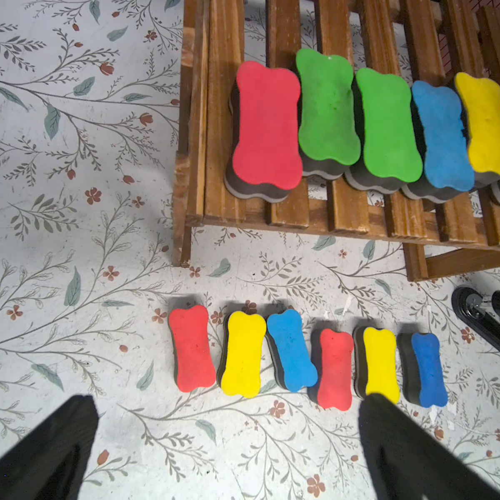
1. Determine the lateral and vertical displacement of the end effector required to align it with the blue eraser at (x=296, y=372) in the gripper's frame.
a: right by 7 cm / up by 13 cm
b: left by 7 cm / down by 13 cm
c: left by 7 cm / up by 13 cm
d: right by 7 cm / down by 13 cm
d: right by 7 cm / down by 13 cm
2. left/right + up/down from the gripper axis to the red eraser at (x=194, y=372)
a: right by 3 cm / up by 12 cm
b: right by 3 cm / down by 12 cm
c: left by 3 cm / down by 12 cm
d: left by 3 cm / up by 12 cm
c: left by 3 cm / down by 12 cm
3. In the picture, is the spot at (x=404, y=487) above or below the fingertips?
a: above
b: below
b: below
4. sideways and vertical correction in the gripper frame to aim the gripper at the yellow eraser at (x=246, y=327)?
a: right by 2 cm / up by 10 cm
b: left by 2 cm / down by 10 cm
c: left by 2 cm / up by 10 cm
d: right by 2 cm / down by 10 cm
d: right by 2 cm / down by 10 cm
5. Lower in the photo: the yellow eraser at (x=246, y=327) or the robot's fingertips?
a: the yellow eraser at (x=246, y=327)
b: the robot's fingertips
b: the robot's fingertips
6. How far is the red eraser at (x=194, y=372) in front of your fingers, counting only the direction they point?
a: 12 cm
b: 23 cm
a: 12 cm
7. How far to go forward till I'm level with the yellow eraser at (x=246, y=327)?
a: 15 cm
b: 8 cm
a: 15 cm
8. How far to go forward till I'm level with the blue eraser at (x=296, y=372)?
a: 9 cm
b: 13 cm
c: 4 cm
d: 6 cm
b: 13 cm
